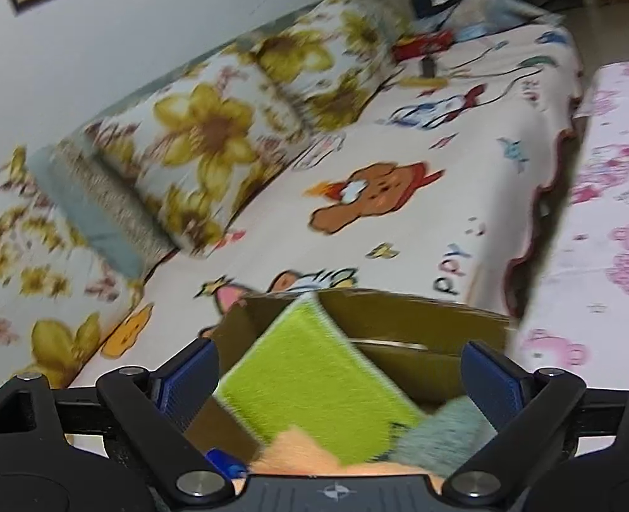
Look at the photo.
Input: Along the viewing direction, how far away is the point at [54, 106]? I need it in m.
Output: 0.994
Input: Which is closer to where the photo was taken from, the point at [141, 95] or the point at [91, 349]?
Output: point at [91, 349]
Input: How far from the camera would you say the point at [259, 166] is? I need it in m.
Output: 1.049
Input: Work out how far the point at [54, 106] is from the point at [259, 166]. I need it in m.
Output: 0.549
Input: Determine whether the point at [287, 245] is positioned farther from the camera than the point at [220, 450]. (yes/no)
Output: Yes
